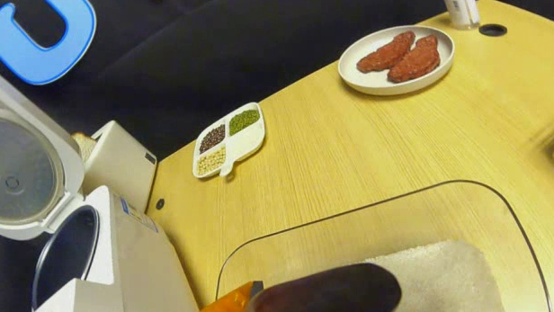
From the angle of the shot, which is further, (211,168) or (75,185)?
(211,168)

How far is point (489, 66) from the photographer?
347mm

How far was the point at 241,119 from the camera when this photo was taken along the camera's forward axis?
55.6cm

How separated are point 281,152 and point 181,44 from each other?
36.7cm

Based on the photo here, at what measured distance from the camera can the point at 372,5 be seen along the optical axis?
585 mm

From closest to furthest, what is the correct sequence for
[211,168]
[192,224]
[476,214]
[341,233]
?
[476,214]
[341,233]
[192,224]
[211,168]

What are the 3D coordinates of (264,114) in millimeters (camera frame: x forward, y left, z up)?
(566, 24, 93)

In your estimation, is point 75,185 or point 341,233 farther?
point 75,185

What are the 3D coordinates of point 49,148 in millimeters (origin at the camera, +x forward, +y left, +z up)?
(291, 296, 12)

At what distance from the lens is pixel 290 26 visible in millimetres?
591

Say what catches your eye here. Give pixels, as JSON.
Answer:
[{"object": "rice", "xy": [452, 295]}]

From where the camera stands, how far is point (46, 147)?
0.287 meters

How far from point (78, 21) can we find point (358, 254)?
0.705 m

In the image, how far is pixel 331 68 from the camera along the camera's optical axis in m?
0.568

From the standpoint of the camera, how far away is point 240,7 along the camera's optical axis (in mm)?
543

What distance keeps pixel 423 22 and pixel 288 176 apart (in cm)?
49.1

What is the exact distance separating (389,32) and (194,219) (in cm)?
54.0

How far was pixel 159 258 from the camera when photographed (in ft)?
0.941
